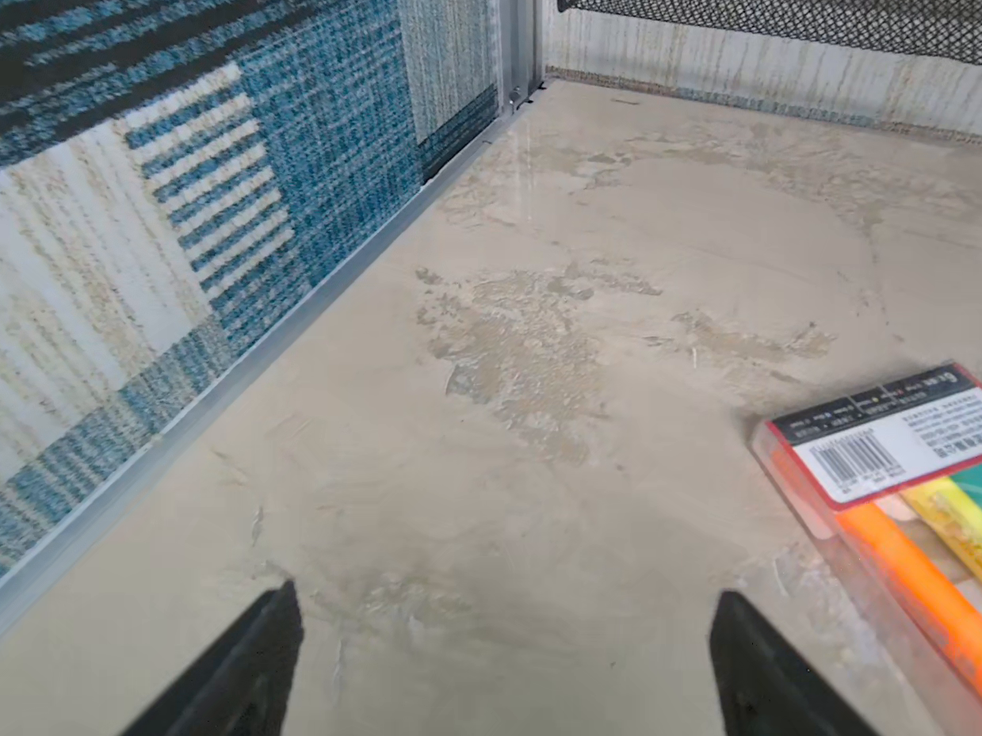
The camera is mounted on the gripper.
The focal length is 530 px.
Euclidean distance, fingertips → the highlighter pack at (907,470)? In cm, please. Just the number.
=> 17.2
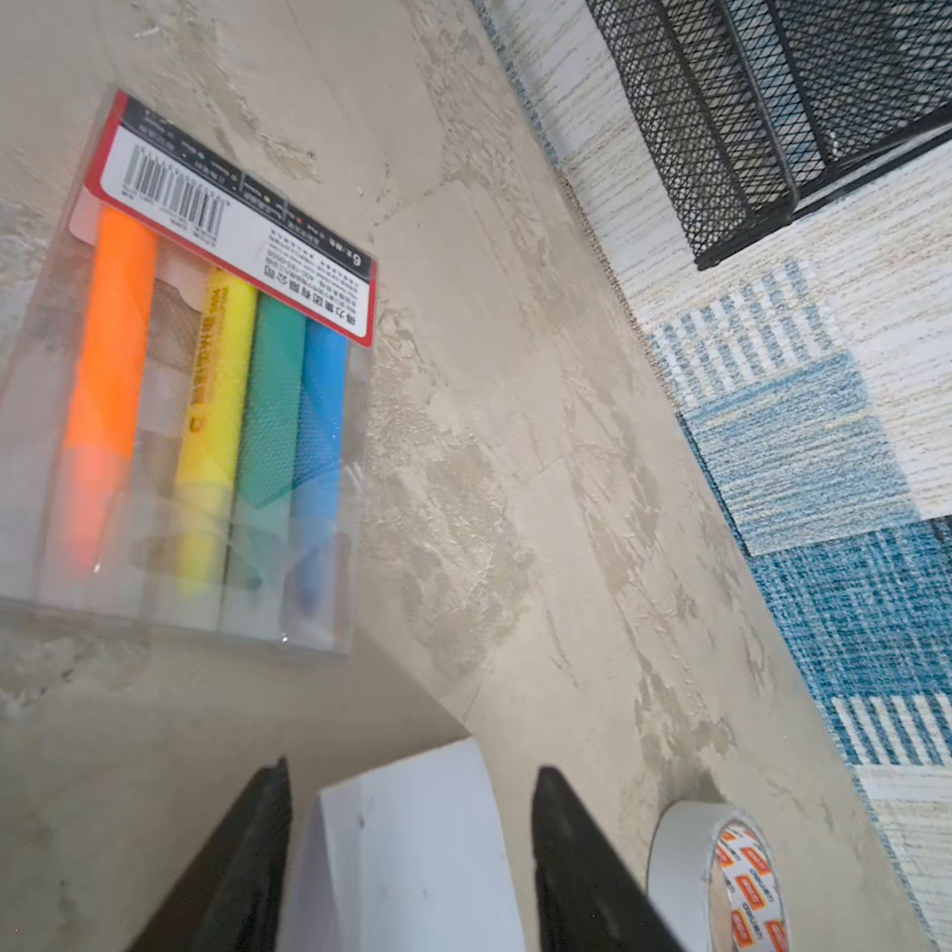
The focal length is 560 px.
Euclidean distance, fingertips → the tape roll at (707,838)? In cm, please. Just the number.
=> 22.5
